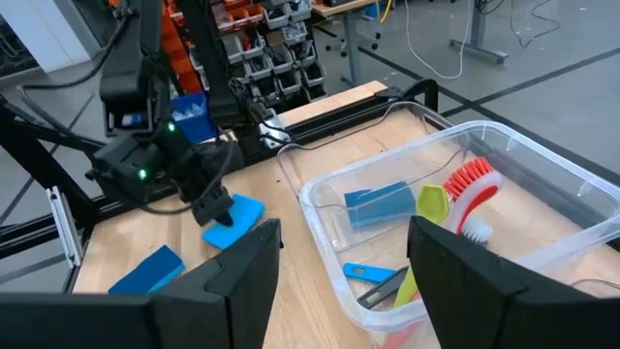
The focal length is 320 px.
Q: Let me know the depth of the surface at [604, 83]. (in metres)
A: approximately 2.098 m
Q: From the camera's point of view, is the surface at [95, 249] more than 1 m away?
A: no
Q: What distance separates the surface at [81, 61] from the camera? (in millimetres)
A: approximately 4959 mm
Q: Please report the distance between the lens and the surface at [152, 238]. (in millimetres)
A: approximately 570 mm
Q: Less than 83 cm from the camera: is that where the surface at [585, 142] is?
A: no
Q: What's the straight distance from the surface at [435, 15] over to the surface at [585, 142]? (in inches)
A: approximately 114.7 in
